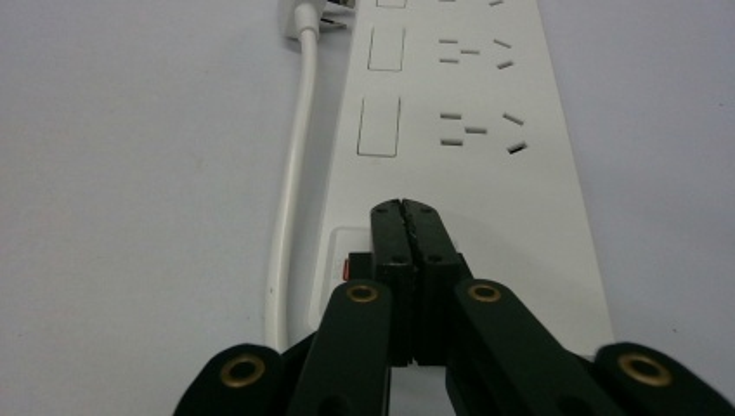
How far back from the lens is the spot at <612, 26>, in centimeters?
21 centimeters.
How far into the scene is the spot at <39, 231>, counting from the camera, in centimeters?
14 centimeters.
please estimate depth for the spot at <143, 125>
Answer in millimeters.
171 millimeters.
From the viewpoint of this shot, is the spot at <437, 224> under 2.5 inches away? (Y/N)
N.
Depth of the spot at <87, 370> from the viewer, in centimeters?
12 centimeters.
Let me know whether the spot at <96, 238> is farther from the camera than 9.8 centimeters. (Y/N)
Y.
